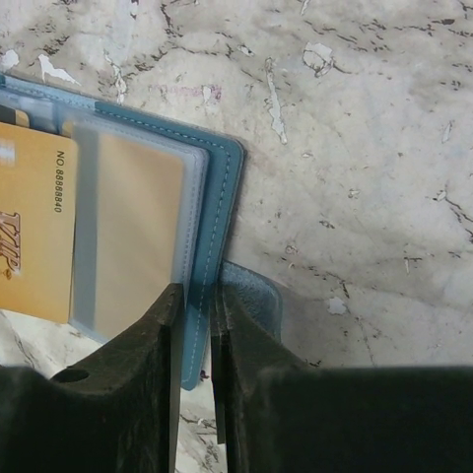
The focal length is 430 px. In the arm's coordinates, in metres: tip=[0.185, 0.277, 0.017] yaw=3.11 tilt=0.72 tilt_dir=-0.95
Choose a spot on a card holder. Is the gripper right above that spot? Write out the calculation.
Card holder: pixel (211, 153)
Going straight down, the gripper lands at: (208, 284)
Gap right in the picture: about 0.004 m
Gap up in the picture: about 0.048 m
Picture right, in the arm's axes = (cos(yaw), sin(yaw)) = (cos(3.11), sin(3.11)) = (-1.000, 0.032)
Picture up, in the arm's axes = (-sin(yaw), cos(yaw)) = (-0.032, -1.000)
Move = gap right * picture right + gap up * picture up = 0.004 * (-1.000, 0.032) + 0.048 * (-0.032, -1.000) = (-0.006, -0.048) m
Target = tip + move = (0.185, 0.277) + (-0.006, -0.048) = (0.179, 0.229) m
Distance to move = sqrt((-0.006)^2 + (-0.048)^2) = 0.048 m
Lined up (within 0.02 m)? 0.048 >= 0.02, so no
